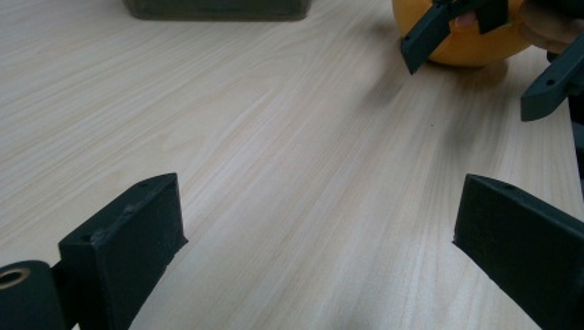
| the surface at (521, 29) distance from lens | 235 millimeters |
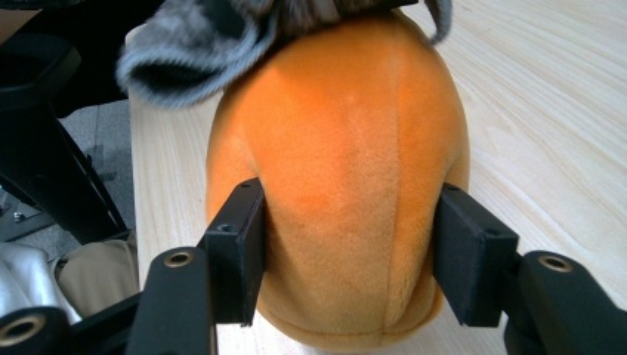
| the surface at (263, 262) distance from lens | 91 millimeters |
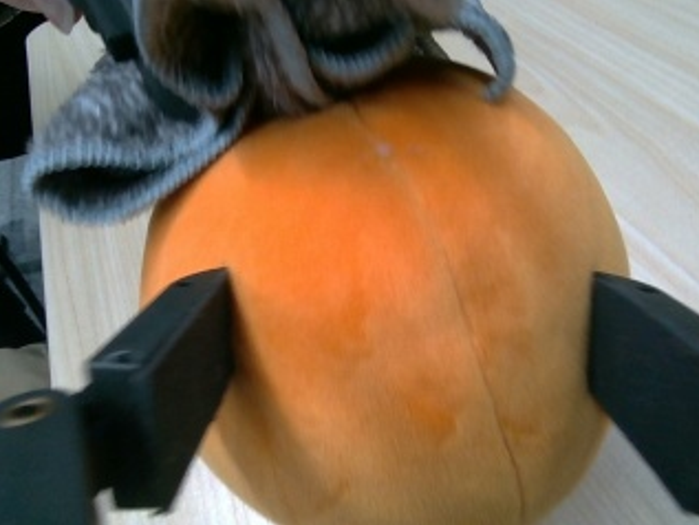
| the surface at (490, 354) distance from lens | 79 millimeters |
